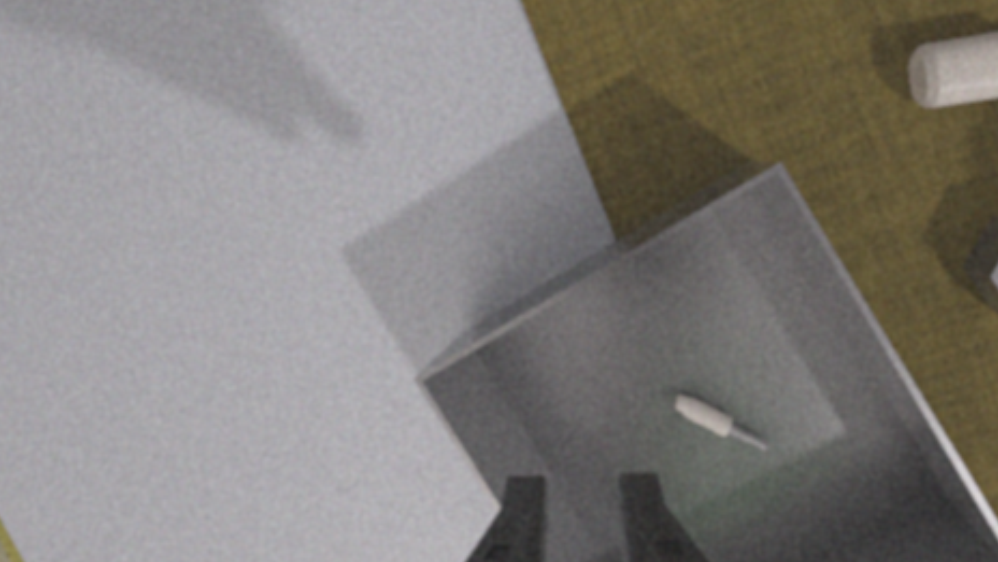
How far do I shift left or right to line up with the plug seen at 715,420?
1. right by 6 centimeters
2. left by 6 centimeters
=> 1
Tell me which way, left or right, the TCP should go for the charger seen at 979,67.
1. right
2. left
=> 1
Are you pointing at the bin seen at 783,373 closely enough that the miss is under 4 centimeters?
1. Yes
2. No
=> 2
how far up or down should you move the gripper, in its own frame, to line up on the charger seen at 979,67?
1. up by 10 centimeters
2. down by 10 centimeters
=> 1
